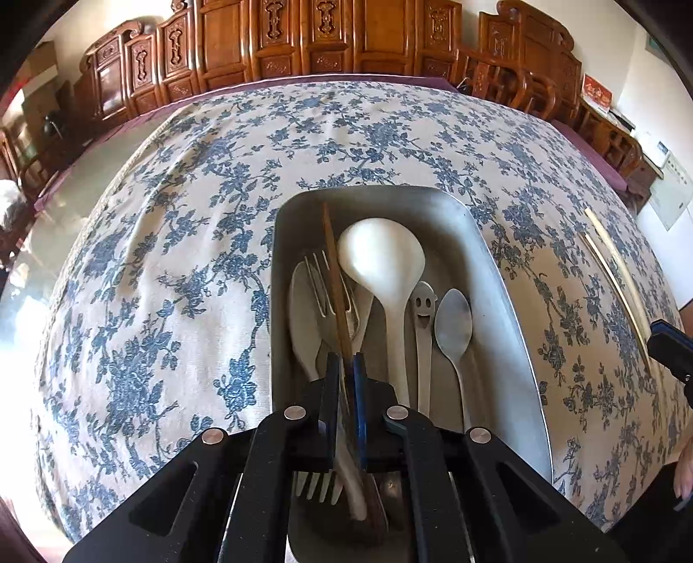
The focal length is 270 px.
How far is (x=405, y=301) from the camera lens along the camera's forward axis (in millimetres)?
147

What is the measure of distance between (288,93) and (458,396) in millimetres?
552

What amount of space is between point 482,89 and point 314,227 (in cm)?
101.0

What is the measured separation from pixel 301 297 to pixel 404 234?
7.4 centimetres

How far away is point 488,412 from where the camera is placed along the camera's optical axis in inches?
5.45

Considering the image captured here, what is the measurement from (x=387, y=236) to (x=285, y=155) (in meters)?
0.200

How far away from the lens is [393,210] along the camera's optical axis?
17.4 cm

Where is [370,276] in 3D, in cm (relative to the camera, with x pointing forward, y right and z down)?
(14.5, 1.3, -1.0)

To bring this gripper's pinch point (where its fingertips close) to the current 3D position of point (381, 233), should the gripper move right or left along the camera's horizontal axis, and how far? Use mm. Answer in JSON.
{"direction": "right", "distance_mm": 21}

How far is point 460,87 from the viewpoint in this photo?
30.69 inches

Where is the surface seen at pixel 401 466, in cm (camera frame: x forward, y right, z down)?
(6.4, 1.6, 4.9)

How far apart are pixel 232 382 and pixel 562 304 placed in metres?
0.274

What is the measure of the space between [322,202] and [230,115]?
371mm

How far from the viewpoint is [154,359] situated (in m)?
0.155

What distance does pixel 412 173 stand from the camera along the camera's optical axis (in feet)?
0.853

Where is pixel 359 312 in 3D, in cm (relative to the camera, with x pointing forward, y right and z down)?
(16.2, 0.8, 1.1)

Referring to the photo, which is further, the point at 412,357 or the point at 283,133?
the point at 283,133

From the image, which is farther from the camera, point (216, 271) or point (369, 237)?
point (216, 271)

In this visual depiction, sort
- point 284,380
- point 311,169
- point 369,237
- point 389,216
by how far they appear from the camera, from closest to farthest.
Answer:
point 284,380, point 369,237, point 389,216, point 311,169

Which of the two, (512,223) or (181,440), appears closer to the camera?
(181,440)

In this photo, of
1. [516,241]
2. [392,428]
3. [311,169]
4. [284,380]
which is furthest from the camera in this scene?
[311,169]

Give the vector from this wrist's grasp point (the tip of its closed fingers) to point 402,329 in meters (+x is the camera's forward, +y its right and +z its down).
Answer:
(0.015, 0.032, -0.015)

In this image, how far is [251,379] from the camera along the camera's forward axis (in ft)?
0.498

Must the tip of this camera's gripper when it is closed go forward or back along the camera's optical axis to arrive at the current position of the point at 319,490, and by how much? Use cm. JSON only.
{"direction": "back", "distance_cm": 2.5}

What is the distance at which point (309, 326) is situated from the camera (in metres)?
0.155

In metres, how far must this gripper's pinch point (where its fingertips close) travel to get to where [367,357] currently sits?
0.033

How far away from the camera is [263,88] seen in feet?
1.439
